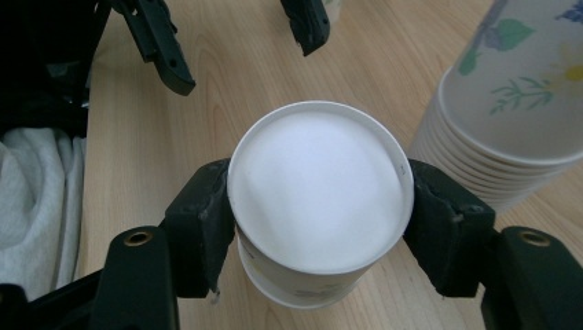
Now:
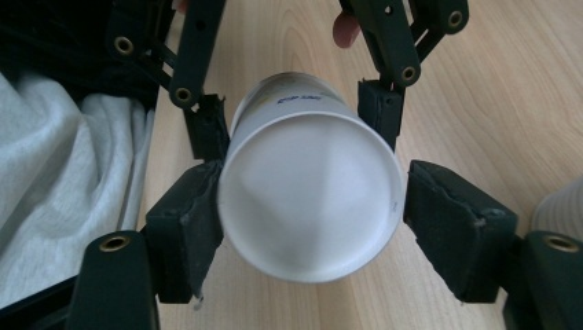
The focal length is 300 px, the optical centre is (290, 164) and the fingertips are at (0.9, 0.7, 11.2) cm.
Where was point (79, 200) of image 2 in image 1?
[17, 219]
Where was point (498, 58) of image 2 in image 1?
[369, 58]
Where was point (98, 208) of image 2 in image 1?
[38, 219]
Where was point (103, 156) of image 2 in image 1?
[34, 181]
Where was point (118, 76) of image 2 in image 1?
[37, 108]
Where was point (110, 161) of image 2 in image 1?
[43, 182]
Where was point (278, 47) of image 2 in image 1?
[194, 67]
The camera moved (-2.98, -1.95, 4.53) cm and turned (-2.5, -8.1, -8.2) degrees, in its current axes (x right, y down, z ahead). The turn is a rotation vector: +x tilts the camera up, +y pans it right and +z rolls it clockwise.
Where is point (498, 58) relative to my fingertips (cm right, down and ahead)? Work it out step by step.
Same point in image 1: (369, 58)
Lens distortion: small
Without the rotation = (369, 58) rotated by (2.5, 8.1, 8.2) degrees = (435, 53)
Disparity in x = 435 - 498 = -63 px
Pixels from centre = 435 - 290 = 145 px
Depth = (focal length * move right - pixels from centre * move ahead) / disparity = (300 * (-2.98) - 145 * 4.53) / (-63) = (-894 - 656.85) / (-63) = -1550.85 / (-63) = 24.6 cm
Right of the camera: about 17.2 cm
Down from the camera: about -8.8 cm
From the fingertips = (right, down, depth) - fingertips = (17.2, -8.8, 24.6) - (0.9, 0.7, 11.2) = (16.3, -9.5, 13.4) cm
Would closing now pinch that exact spot? no
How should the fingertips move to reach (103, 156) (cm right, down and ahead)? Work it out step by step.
Same point in image 1: (34, 181)
Lens distortion: small
Without the rotation = (34, 181) rotated by (2.5, 8.1, 8.2) degrees = (101, 137)
Disparity in y = 137 - 156 = -19 px
Pixels from centre = 137 - 164 = -27 px
Depth = (focal length * move down - pixels from centre * move ahead) / disparity = (300 * (-1.95) - (-27) * 4.53) / (-19) = (-585 - (-122.31)) / (-19) = -462.69 / (-19) = 24.4 cm
Right of the camera: about -15.4 cm
Down from the camera: about -0.7 cm
From the fingertips = (right, down, depth) - fingertips = (-15.4, -0.7, 24.4) - (0.9, 0.7, 11.2) = (-16.3, -1.4, 13.2) cm
Would closing now pinch that exact spot? no
